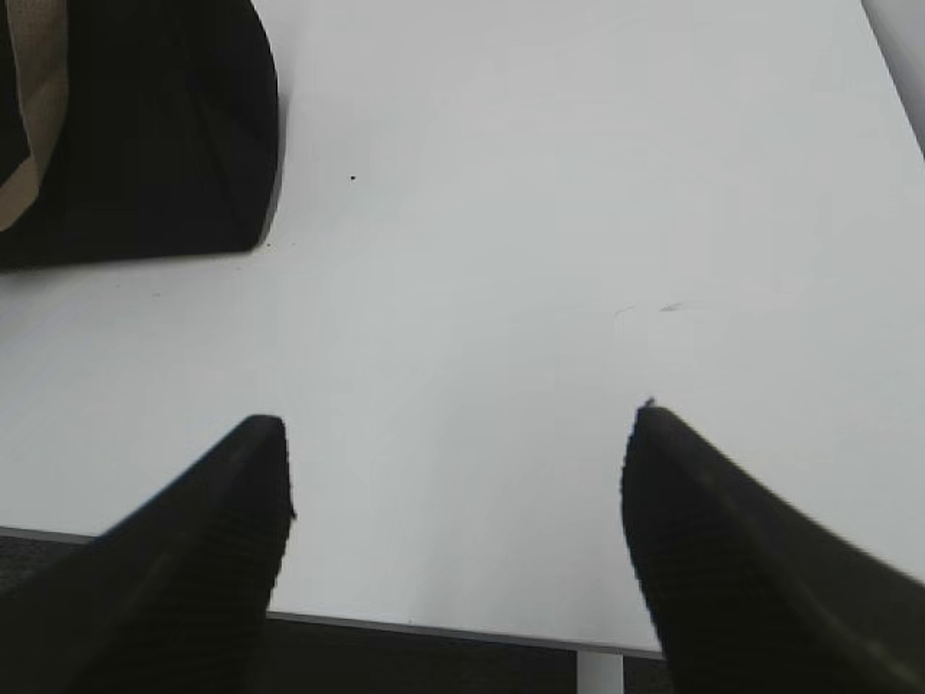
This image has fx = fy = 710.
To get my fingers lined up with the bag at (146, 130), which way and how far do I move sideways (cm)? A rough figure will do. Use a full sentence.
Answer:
With respect to the gripper tips, the lateral displacement of the bag at (146, 130) is 15cm to the left.
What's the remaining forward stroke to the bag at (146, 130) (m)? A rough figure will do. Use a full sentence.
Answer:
The approach-axis offset between the TCP and the bag at (146, 130) is 0.28m.
